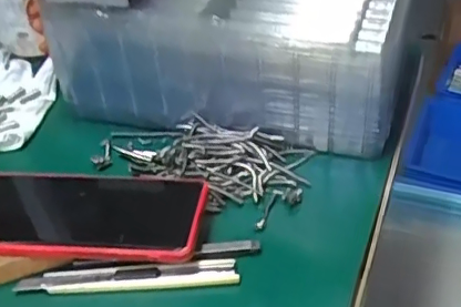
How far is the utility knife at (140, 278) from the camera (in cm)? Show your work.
Edge pixels: (12, 289), (238, 272)
Physical size parallel to the image plane ~ 15.1 cm
Apparent size = sqrt((238 - 12)**2 + (289 - 272)**2) = 227 px
Focal length ~ 620 px
Depth = focal length * physical size / apparent size = 620 * 15.1 / 227 = 41.2 cm
